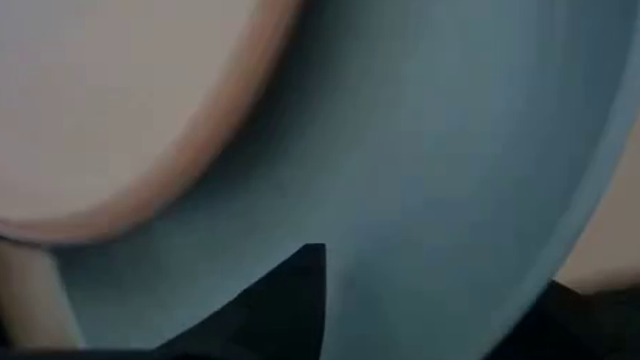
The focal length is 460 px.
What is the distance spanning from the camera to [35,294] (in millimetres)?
230

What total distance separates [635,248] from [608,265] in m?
0.012

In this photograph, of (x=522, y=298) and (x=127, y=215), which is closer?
(x=522, y=298)

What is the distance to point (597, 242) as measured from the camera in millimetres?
175

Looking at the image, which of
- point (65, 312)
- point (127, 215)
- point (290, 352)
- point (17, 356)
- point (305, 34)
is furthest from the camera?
point (65, 312)

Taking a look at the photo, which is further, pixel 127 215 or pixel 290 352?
pixel 127 215

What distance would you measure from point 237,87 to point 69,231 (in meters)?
0.077

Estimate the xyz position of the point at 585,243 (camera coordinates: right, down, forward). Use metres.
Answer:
(0.107, 0.026, 0.174)

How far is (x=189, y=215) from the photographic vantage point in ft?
0.606

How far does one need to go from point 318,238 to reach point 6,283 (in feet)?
0.581

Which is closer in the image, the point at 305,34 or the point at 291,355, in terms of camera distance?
the point at 291,355

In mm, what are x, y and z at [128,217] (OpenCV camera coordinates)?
(-62, 12, 153)

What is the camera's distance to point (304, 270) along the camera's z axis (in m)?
0.086

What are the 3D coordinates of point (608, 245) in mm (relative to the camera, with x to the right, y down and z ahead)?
(117, 26, 174)

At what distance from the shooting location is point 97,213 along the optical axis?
6.09 inches

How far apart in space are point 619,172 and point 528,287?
0.402 feet

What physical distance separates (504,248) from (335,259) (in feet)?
0.177

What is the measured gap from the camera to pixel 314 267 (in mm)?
89

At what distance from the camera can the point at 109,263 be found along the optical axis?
19.8 centimetres

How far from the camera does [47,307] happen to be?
23.0 cm

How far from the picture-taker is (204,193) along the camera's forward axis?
7.23 inches

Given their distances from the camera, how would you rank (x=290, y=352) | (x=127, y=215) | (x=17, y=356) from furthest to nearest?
(x=127, y=215)
(x=290, y=352)
(x=17, y=356)

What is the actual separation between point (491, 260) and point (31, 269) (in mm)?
221
